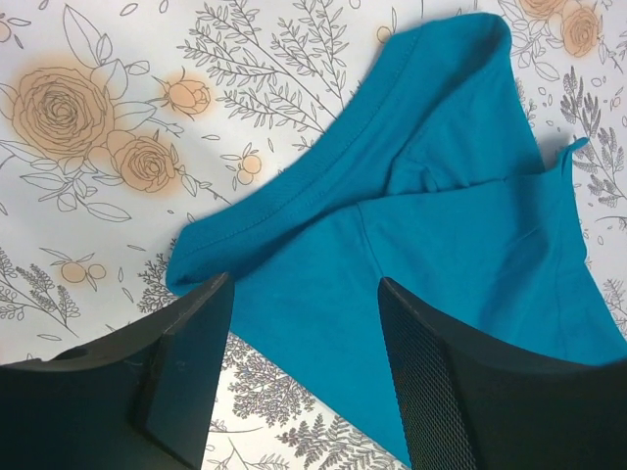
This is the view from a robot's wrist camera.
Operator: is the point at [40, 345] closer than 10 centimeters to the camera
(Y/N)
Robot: N.
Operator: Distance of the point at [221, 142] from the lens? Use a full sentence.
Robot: The point at [221, 142] has a depth from the camera of 19.5 centimeters.
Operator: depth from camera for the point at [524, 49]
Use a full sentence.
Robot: The depth of the point at [524, 49] is 22.4 centimeters.
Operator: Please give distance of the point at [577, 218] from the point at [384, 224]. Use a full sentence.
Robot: Going straight from the point at [577, 218] to the point at [384, 224] covers 14.7 centimeters.
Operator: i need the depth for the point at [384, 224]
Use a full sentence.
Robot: The distance between the lens and the point at [384, 224] is 22.6 centimeters.
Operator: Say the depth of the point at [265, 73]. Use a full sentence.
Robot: The distance between the lens and the point at [265, 73] is 19.2 centimeters.
